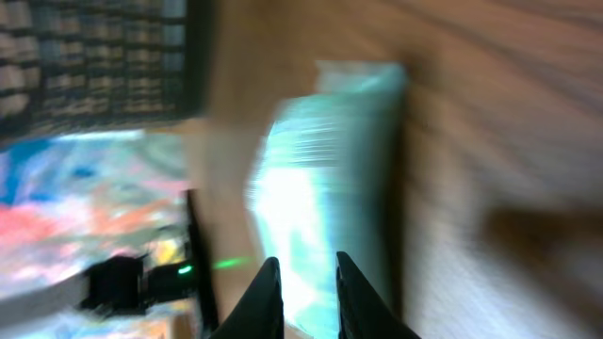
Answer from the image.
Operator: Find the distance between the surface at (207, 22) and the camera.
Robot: About 37 cm from the camera.
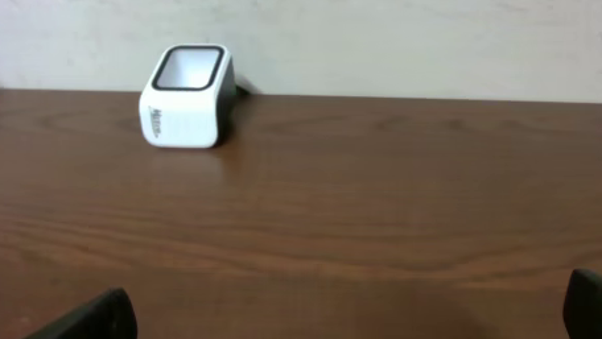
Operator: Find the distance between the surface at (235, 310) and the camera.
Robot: About 30 cm from the camera.
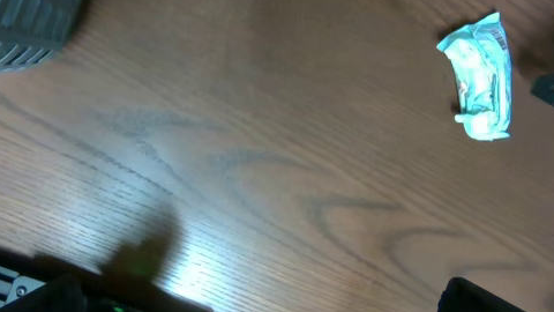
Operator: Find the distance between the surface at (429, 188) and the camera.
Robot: About 43 cm from the camera.
